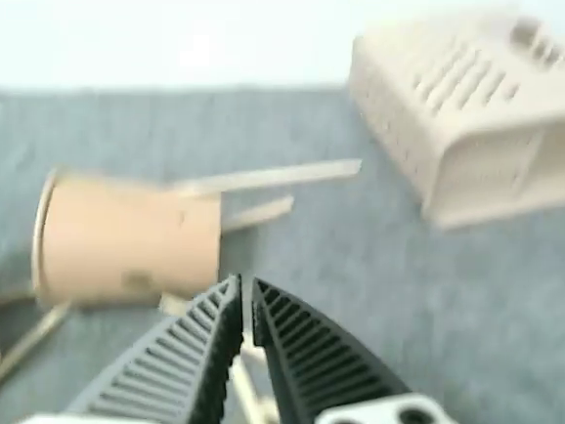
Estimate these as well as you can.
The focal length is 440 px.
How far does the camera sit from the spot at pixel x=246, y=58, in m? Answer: About 0.438m
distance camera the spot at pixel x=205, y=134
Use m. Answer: About 0.384m
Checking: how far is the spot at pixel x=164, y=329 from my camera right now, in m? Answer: About 0.099m
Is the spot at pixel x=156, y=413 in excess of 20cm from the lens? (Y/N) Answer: N
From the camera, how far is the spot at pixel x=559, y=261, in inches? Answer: About 10.6in
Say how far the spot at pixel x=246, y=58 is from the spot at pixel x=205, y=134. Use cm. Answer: About 10.6cm
